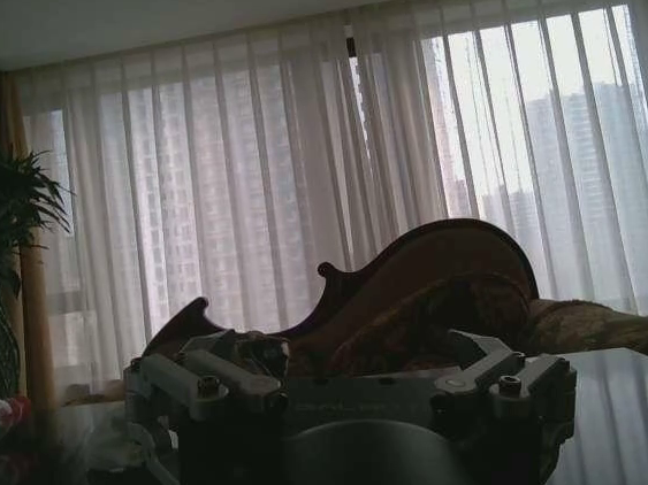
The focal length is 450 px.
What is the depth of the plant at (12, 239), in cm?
199.5
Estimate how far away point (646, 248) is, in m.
2.253
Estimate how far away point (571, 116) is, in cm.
233.7
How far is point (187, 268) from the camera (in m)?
2.468
